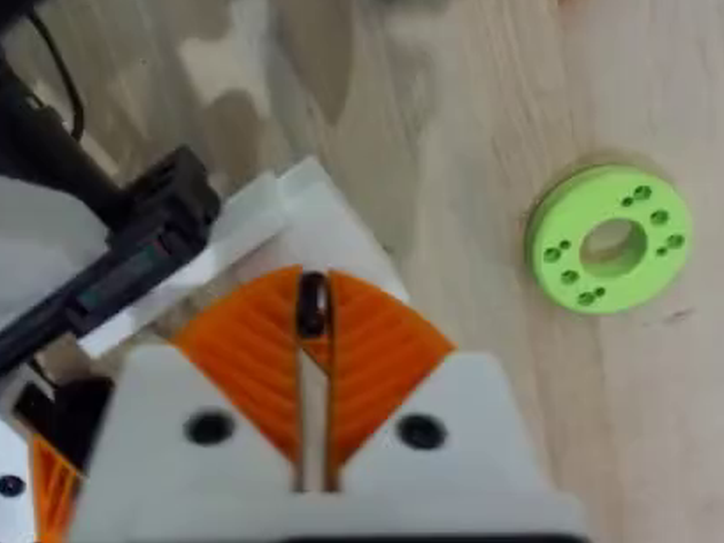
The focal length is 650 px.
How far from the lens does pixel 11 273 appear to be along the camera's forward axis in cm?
15.0

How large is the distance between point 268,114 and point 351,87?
47 mm

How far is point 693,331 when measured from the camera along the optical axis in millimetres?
435

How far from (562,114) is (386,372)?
0.25m

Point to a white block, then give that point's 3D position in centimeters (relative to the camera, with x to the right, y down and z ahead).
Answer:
[280, 209], at (-2.4, -1.8, 18.4)

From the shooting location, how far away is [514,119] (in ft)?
1.18

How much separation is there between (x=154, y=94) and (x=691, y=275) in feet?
1.09

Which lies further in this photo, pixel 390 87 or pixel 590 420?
pixel 590 420

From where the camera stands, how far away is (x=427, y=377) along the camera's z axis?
0.16 meters

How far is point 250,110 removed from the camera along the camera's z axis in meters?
0.35

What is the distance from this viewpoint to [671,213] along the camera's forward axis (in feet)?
1.22

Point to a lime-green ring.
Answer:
(608,239)

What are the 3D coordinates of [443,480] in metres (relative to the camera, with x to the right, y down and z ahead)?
(0.015, 0.038, 0.123)

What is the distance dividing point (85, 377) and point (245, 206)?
279mm

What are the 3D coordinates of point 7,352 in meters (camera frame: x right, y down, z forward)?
(-0.105, 0.024, 0.183)

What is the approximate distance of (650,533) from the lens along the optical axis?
1.703 feet

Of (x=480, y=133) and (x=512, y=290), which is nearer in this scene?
(x=480, y=133)

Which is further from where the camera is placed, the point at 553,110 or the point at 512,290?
the point at 512,290

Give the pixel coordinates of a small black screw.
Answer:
(310, 303)

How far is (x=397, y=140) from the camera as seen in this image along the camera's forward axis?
0.36 metres
